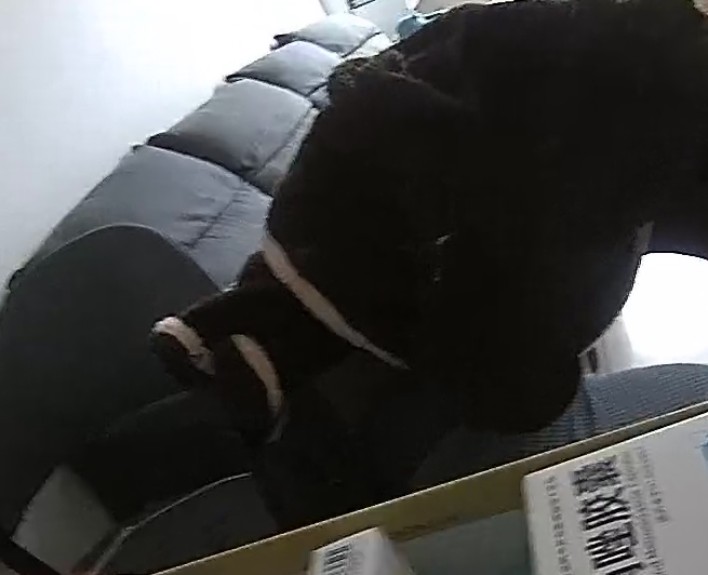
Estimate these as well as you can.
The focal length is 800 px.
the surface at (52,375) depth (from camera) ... 102 centimetres.
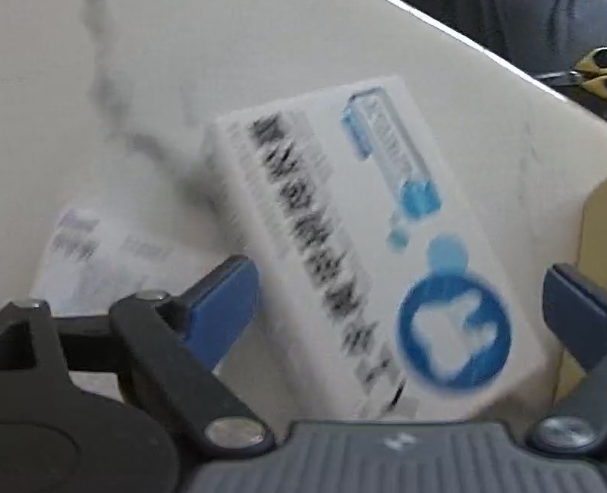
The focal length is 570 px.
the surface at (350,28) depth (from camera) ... 25 centimetres.
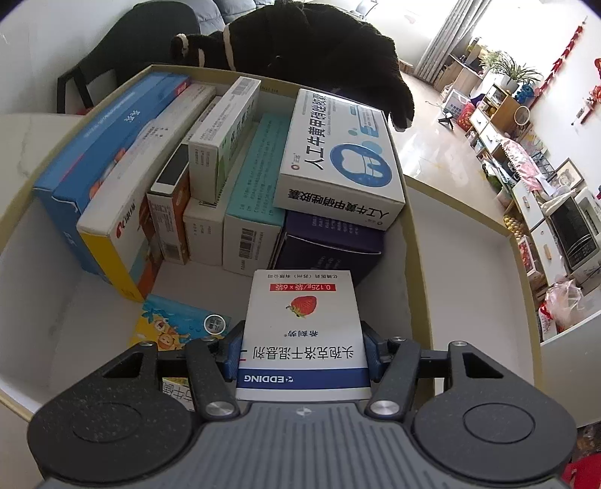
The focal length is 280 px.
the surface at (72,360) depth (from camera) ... 15 centimetres.
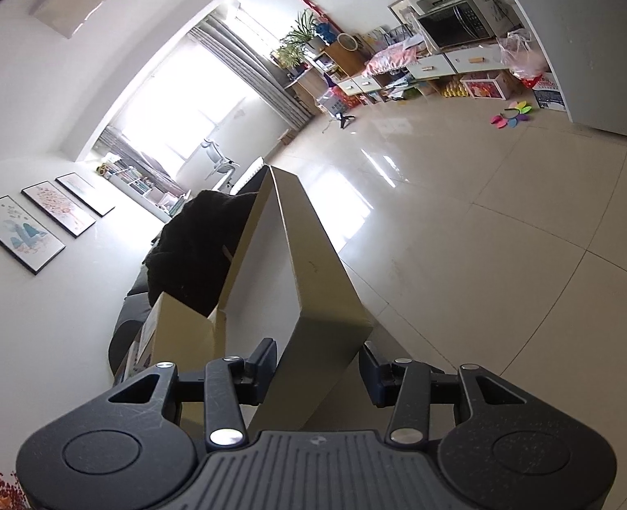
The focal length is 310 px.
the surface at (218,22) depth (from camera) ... 352 centimetres.
